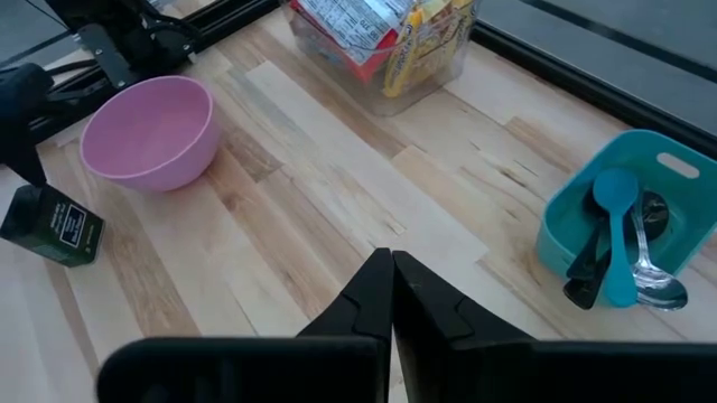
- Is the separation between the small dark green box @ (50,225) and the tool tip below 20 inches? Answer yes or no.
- yes
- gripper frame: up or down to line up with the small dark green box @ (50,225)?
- down
